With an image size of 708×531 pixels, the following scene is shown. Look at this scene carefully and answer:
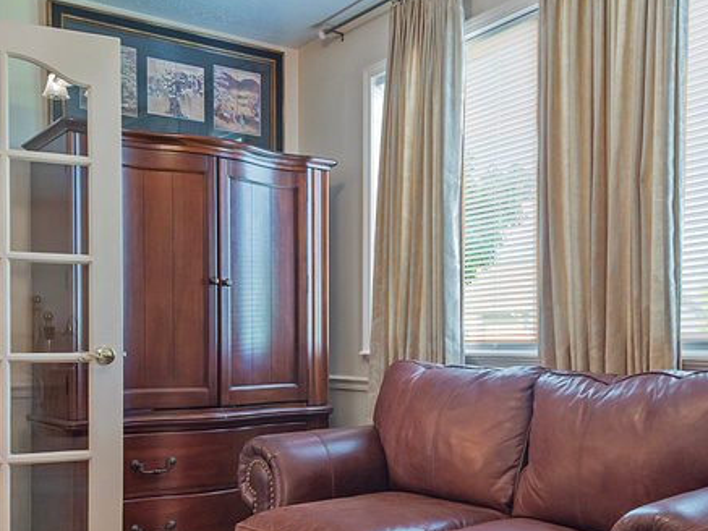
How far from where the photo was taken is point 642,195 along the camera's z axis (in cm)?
246

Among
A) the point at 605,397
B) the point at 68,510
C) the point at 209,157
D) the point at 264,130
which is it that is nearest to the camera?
the point at 605,397

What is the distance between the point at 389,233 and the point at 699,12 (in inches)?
58.0

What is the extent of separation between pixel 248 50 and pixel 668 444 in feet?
10.5

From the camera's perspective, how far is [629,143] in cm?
251

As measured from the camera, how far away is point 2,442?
2892 mm

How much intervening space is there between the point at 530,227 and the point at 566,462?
3.80 feet

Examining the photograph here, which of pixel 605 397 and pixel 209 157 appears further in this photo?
pixel 209 157

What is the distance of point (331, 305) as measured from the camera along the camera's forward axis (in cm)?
412

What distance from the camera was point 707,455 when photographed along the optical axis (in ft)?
6.06

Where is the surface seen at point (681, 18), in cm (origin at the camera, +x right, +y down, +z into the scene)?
(95, -71, 246)

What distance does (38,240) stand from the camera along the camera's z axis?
3.03 m

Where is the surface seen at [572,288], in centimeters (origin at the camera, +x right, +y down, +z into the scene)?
(71, 8, 267)

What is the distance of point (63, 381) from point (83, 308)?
0.90 ft

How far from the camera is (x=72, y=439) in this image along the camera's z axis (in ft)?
9.82

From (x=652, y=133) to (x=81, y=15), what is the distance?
269cm

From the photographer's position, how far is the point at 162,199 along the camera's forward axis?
3409 mm

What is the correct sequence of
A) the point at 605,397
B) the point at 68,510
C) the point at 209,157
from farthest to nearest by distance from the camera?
the point at 209,157
the point at 68,510
the point at 605,397

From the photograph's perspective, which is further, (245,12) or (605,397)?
(245,12)

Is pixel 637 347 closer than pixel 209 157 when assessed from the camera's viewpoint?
Yes

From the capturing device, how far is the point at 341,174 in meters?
4.14

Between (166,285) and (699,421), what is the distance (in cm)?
217

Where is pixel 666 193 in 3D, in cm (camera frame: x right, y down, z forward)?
(91, -20, 240)
